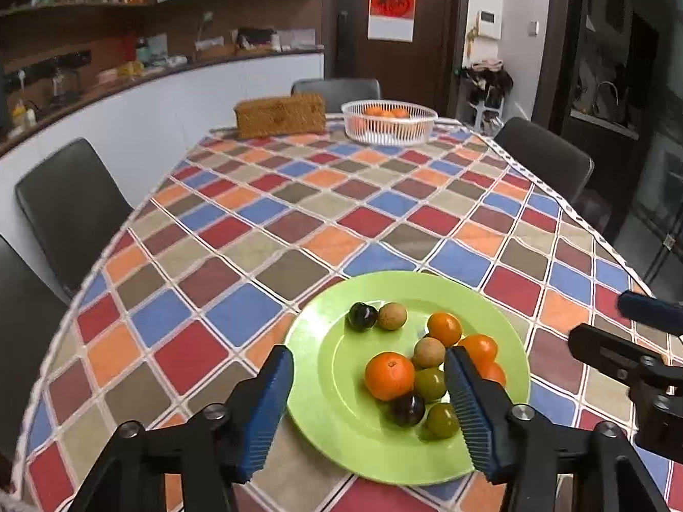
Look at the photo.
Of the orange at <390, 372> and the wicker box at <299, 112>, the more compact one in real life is the orange.
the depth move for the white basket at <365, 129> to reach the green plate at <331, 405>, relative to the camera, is closer
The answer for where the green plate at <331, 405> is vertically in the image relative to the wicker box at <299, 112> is down.
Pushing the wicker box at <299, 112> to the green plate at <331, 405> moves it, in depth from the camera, closer
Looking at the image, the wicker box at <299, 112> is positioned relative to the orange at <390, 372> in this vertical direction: up.
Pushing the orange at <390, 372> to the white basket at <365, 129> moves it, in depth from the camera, farther
